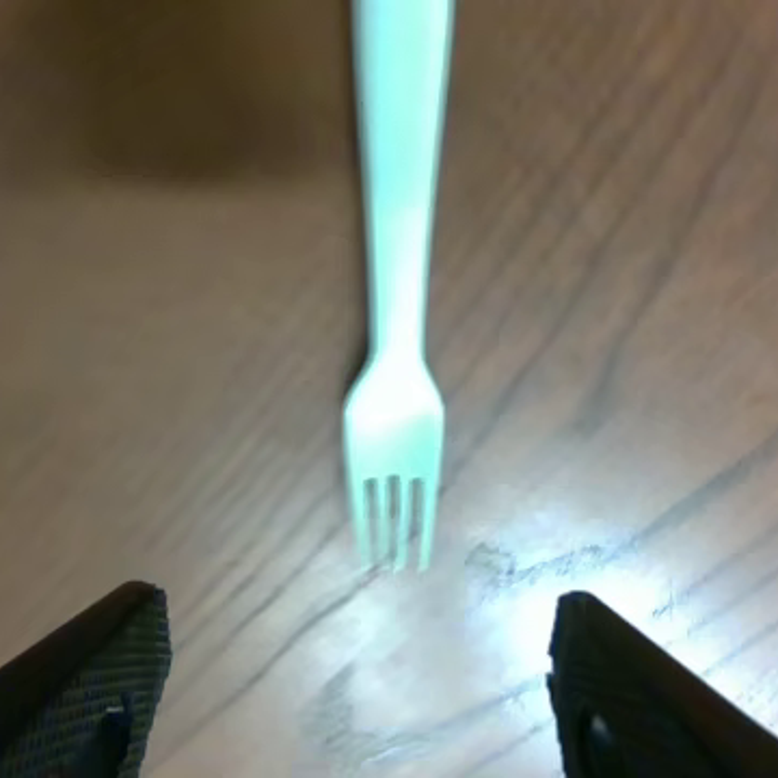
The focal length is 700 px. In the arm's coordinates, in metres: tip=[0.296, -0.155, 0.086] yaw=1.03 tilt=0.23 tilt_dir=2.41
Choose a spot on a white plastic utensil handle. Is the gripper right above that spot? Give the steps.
White plastic utensil handle: at (416, 98)
Spot straight below the gripper: (339, 441)
Error right in the image ≈ 0.019 m
Error up in the image ≈ 0.089 m
Image right, in the arm's axes = (cos(yaw), sin(yaw)) = (cos(1.03), sin(1.03)) = (0.515, 0.857)
Image up, in the arm's axes = (-sin(yaw), cos(yaw)) = (-0.857, 0.515)
Move = error right × image right + error up × image up = 0.019 × (0.515, 0.857) + 0.089 × (-0.857, 0.515) = (-0.066, 0.062) m
Goal = tip + move = (0.296, -0.155) + (-0.066, 0.062) = (0.230, -0.093) m
Length of the move = √((-0.066)² + 0.062²) = 0.091 m
Lined up (within 0.02 m)? 0.091 ≥ 0.02, so no
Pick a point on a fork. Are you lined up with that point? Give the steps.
Fork: at (392, 418)
Spot straight below the gripper: (339, 441)
Error right in the image ≈ 0.014 m
Error up in the image ≈ 0.007 m
Image right, in the arm's axes = (cos(yaw), sin(yaw)) = (cos(1.03), sin(1.03)) = (0.515, 0.857)
Image up, in the arm's axes = (-sin(yaw), cos(yaw)) = (-0.857, 0.515)
Move = error right × image right + error up × image up = 0.014 × (0.515, 0.857) + 0.007 × (-0.857, 0.515) = (0.001, 0.016) m
Goal = tip + move = (0.296, -0.155) + (0.001, 0.016) = (0.297, -0.139) m
Length of the move = √(0.001² + 0.016²) = 0.016 m
Lined up (within 0.02 m)? 0.016 < 0.02, so yes
